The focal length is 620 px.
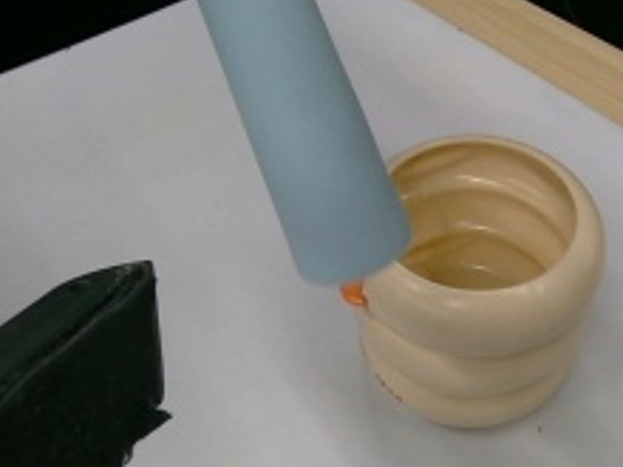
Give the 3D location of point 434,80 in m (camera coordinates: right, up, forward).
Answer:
(0.091, 0.112, 0.443)

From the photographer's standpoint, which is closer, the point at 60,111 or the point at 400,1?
the point at 60,111

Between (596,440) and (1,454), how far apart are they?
0.264 metres

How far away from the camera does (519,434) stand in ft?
0.887

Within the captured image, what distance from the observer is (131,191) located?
16.33 inches

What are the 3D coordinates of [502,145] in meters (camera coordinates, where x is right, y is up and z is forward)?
(0.081, 0.037, 0.252)

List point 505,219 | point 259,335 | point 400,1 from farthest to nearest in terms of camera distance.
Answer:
point 400,1
point 259,335
point 505,219

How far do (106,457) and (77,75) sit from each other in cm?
48.2

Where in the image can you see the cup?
(485, 275)

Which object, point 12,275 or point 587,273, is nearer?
point 587,273

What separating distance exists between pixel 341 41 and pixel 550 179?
0.953 ft

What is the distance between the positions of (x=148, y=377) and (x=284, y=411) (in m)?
0.223

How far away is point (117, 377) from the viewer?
0.080 m

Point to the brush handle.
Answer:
[287,94]

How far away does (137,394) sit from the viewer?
0.084m

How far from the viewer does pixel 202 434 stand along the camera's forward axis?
11.76 inches

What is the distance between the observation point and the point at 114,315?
3.10 inches

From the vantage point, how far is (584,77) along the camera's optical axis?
44.8 cm

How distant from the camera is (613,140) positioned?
0.376 metres
